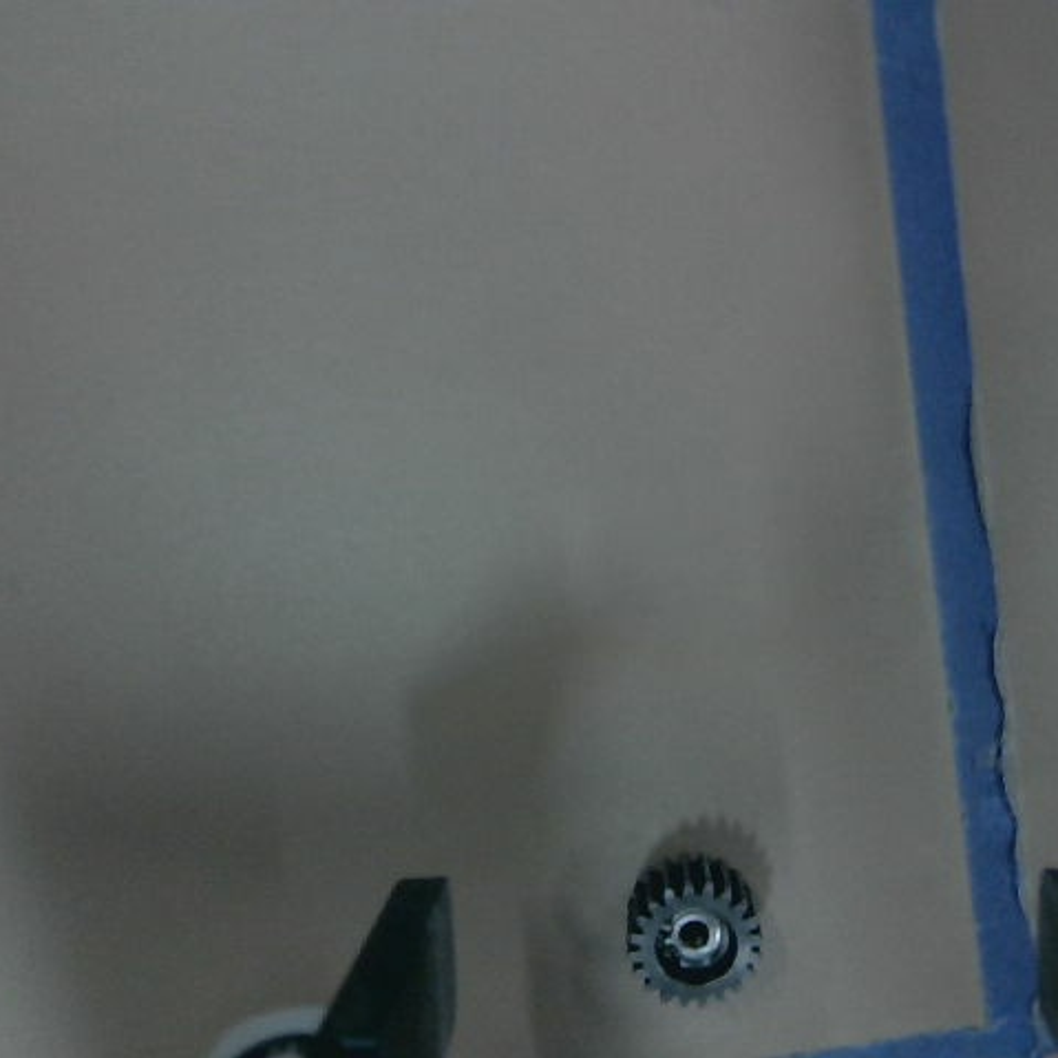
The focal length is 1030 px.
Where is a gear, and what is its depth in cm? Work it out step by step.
Position in the image: (694, 928)
Edges: (672, 859), (710, 998)
Size in pixels = sqrt((710 - 672)**2 + (998 - 859)**2) = 144 px
Physical size ~ 2.6 cm
Distance = focal length * physical size / size in pixels = 1030 * 2.6 / 144 = 18.6 cm
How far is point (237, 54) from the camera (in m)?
0.157
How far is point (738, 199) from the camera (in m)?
0.166
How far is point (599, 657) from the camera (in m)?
0.178
